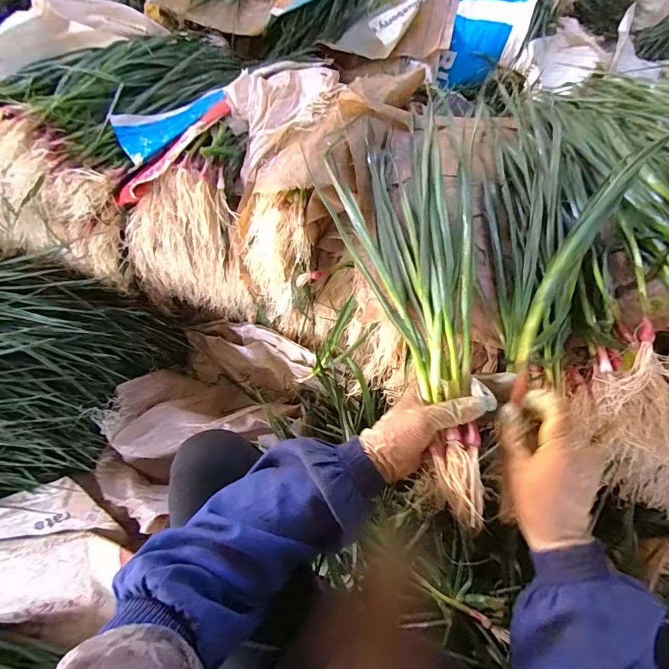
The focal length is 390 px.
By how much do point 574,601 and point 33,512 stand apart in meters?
0.813

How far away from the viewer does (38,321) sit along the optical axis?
719 mm

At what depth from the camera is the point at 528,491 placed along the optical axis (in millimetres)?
350

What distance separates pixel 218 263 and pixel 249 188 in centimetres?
14.7

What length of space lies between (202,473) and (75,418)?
0.404m

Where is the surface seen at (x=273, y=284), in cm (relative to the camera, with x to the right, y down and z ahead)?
(-10.7, -8.9, 68.8)

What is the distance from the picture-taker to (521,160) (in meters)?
0.614

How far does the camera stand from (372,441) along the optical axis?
1.245 ft

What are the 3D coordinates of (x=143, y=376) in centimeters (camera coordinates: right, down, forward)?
(-38.5, 8.5, 80.2)

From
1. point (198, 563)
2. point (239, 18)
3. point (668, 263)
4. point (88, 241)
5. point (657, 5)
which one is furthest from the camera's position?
point (657, 5)

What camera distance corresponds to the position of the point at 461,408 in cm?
36.1

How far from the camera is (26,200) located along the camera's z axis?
0.713m

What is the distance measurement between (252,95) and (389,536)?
2.707ft

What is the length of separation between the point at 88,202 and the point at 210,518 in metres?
0.628

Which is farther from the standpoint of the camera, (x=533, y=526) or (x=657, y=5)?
(x=657, y=5)

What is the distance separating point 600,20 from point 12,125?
1872 mm

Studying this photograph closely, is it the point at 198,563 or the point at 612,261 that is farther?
the point at 612,261

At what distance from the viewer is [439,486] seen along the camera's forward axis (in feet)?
1.245

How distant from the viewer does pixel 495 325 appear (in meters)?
0.484

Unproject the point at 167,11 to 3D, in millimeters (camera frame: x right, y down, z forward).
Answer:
(-509, -984, 1181)

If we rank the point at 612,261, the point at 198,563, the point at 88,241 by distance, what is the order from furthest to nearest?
the point at 88,241
the point at 612,261
the point at 198,563

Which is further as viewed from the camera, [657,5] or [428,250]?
[657,5]

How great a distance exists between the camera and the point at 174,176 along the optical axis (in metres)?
0.686
